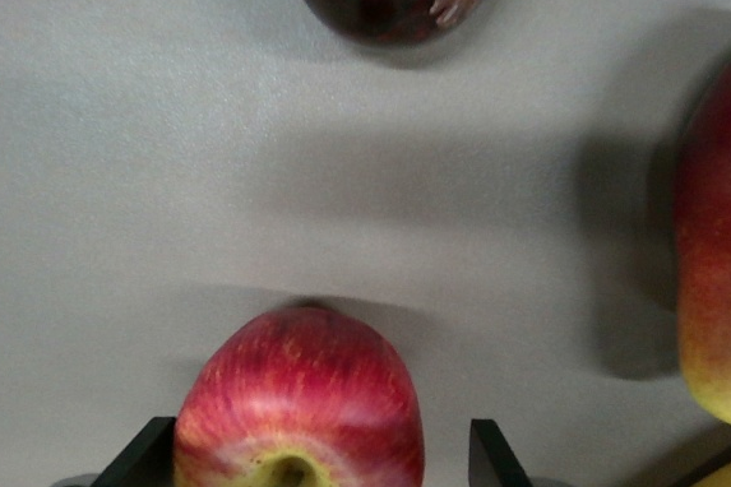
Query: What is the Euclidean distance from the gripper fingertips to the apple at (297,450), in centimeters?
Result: 4.5
